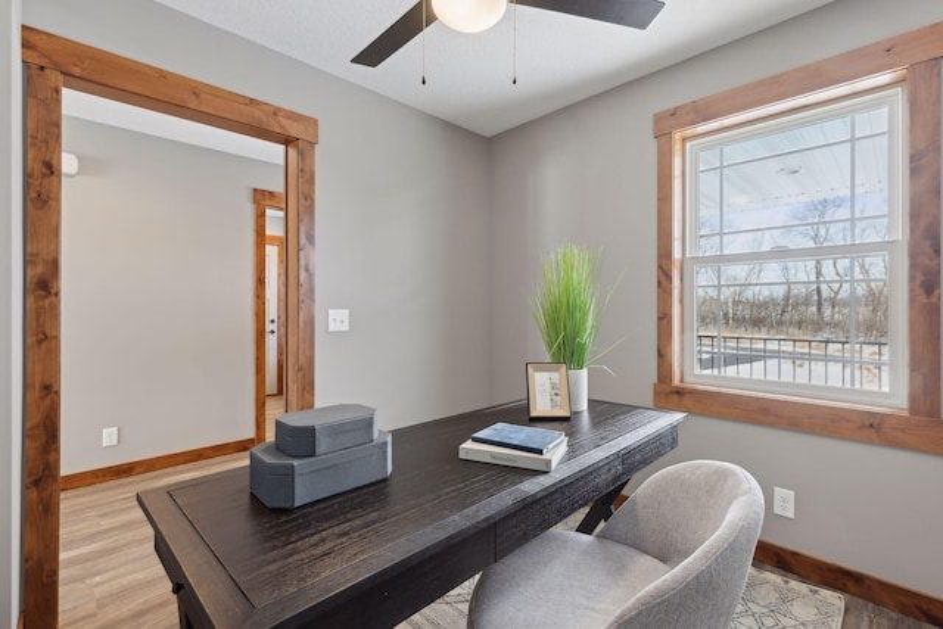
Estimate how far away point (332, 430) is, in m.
0.94
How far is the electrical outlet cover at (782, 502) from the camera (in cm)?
214.5
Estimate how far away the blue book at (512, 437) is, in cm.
120.3
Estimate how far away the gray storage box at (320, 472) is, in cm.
92.9
